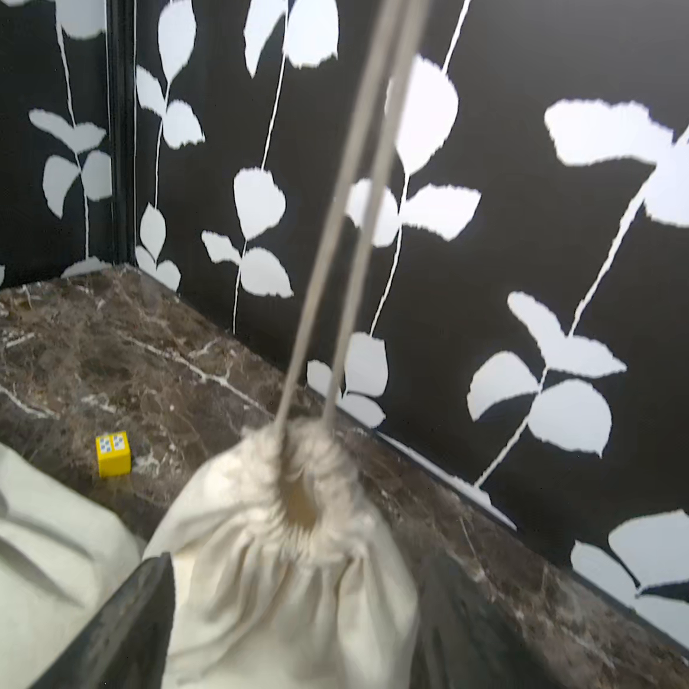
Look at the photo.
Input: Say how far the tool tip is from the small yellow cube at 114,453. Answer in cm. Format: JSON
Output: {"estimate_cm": 35.4}
